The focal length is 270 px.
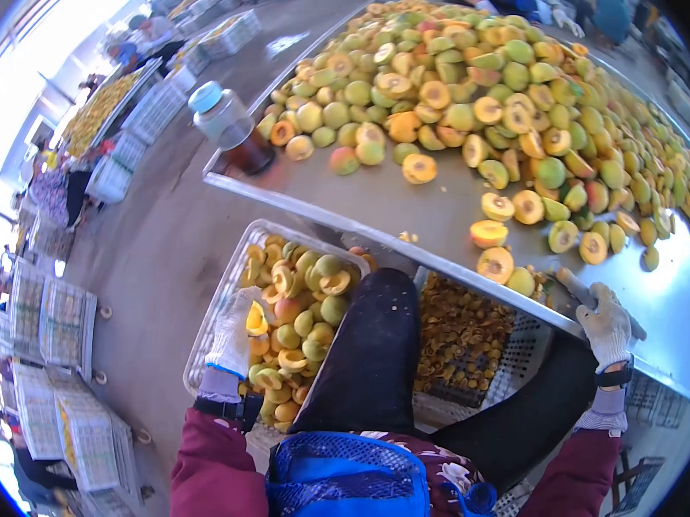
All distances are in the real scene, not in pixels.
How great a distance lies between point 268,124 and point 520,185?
588 mm

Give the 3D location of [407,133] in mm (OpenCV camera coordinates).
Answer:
(127, -250, 478)

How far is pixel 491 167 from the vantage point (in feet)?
1.311

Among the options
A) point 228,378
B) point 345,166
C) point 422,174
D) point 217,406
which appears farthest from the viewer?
point 345,166

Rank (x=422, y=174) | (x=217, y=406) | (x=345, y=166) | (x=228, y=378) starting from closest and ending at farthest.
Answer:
(x=217, y=406) < (x=228, y=378) < (x=422, y=174) < (x=345, y=166)

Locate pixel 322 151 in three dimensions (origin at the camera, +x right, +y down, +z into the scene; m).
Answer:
(-0.052, -0.249, 0.577)

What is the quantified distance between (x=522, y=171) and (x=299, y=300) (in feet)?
1.897

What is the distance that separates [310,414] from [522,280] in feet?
1.333

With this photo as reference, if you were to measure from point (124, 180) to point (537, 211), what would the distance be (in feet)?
7.791

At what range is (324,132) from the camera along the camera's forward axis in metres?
0.555

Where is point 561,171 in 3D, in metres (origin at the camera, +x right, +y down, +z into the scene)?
(0.405, -0.161, 0.351)

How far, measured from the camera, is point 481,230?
0.387 meters

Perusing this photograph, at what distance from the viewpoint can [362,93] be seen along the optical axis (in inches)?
20.28

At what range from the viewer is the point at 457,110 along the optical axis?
42.0 centimetres

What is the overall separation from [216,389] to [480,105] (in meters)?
0.653

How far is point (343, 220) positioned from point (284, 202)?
0.119 meters

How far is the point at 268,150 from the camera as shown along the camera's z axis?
1.904 ft

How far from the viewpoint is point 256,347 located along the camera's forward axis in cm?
60.2

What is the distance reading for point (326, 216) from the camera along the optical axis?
44.5 centimetres

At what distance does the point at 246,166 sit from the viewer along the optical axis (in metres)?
0.558

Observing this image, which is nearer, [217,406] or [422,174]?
[217,406]

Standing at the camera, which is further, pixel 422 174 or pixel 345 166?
pixel 345 166

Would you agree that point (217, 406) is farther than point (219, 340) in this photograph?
No
